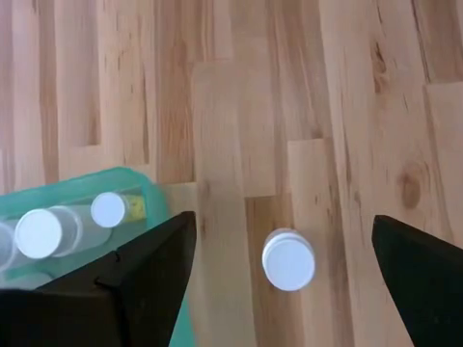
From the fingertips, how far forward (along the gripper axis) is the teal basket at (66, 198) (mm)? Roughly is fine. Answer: Still 124 mm.
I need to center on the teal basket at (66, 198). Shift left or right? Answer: For the teal basket at (66, 198), it's left.
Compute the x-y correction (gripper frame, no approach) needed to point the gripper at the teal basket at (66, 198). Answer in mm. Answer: The alignment correction needed for the teal basket at (66, 198) in the end effector's frame is 162 mm to the left and 42 mm down.
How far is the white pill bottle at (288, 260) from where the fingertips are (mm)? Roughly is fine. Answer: Estimated at 119 mm.
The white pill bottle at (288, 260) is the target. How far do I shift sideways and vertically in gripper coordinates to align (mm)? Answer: Go 9 mm to the right and 76 mm down.
